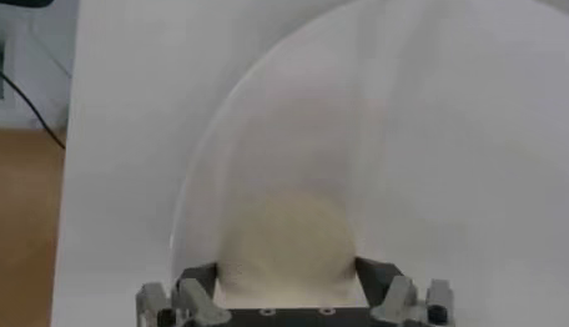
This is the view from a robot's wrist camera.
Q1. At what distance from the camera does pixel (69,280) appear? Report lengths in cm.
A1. 24.2 cm

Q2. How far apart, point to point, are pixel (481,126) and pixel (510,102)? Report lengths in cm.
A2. 2.2 cm

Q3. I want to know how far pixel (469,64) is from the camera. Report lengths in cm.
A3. 24.6 cm

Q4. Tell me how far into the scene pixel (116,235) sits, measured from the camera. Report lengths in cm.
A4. 24.4 cm

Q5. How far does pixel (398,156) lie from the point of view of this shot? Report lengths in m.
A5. 0.252 m

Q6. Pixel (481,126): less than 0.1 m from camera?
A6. No

